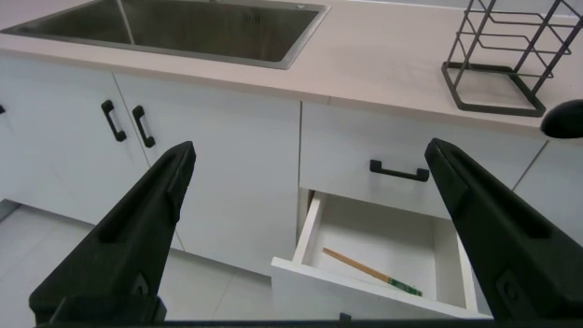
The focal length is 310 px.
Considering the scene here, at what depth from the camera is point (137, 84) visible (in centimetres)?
59.6

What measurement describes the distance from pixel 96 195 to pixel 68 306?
1.01 metres

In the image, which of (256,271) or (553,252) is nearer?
(553,252)

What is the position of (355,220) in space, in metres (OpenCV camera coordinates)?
(0.167, 0.146, 0.797)

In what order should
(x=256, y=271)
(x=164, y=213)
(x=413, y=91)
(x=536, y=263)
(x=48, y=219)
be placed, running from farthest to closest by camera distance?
(x=48, y=219)
(x=256, y=271)
(x=413, y=91)
(x=164, y=213)
(x=536, y=263)

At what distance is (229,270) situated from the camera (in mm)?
1026

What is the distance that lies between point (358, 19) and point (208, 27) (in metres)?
0.45

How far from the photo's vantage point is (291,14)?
0.84m

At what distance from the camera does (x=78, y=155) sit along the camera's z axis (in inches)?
32.03

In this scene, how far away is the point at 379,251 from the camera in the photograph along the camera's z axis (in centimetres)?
73.0

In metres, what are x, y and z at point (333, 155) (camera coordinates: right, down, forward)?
(0.078, -0.016, 0.573)

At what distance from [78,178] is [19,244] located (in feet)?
1.65

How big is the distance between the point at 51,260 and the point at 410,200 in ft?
3.96

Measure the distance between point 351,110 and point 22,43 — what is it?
2.299 feet

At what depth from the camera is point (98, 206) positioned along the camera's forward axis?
3.128ft

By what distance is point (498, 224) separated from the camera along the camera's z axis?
3.40 inches

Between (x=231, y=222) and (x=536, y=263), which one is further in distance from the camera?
(x=231, y=222)

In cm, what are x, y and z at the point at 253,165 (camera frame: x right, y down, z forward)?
(-8.1, 0.4, 64.6)

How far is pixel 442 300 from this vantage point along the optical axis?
61.9 centimetres

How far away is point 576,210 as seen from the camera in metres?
0.51

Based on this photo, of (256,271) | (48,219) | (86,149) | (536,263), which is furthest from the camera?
(48,219)

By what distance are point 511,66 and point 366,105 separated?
1.094 ft
